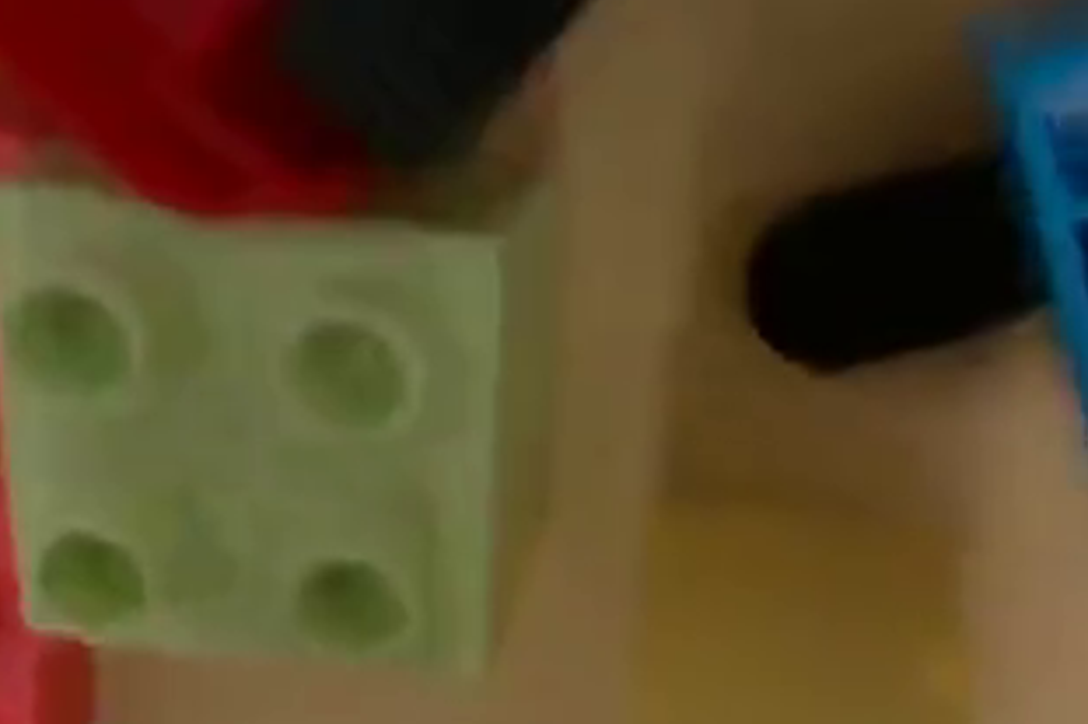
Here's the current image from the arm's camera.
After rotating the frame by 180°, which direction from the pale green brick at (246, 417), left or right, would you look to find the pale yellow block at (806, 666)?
left
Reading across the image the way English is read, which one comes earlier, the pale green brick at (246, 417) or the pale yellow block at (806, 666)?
the pale green brick
